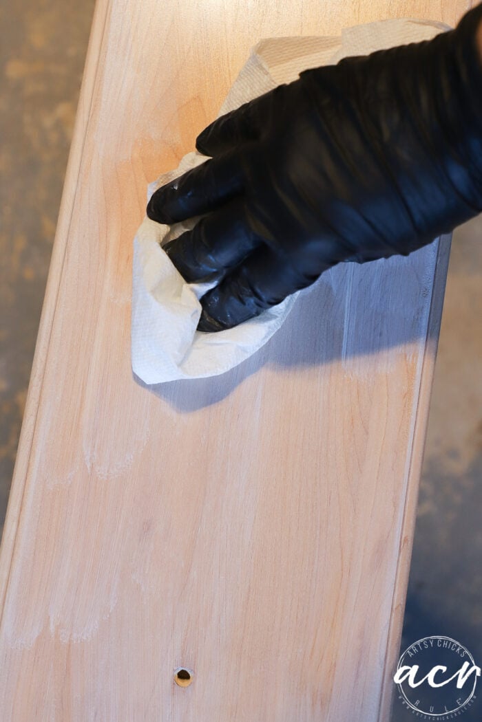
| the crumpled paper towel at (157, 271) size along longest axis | 20.0 centimetres |
